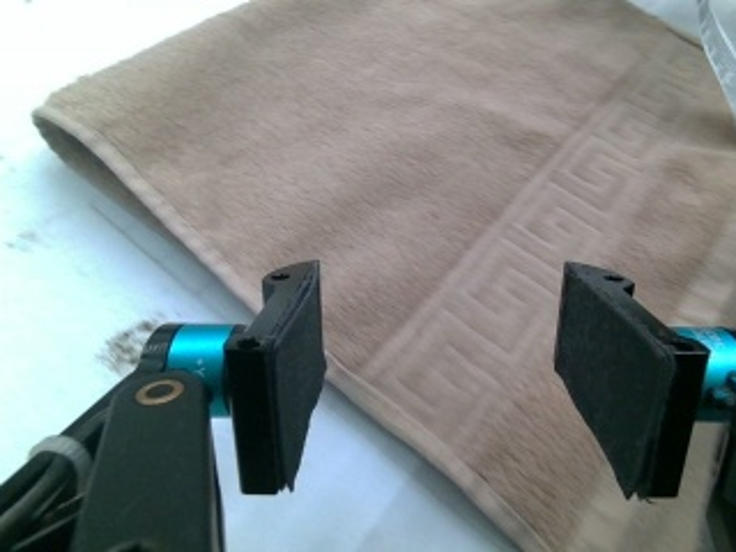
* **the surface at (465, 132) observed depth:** 267 millimetres.
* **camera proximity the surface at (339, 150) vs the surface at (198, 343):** The surface at (198, 343).
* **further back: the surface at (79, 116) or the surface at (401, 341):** The surface at (79, 116).
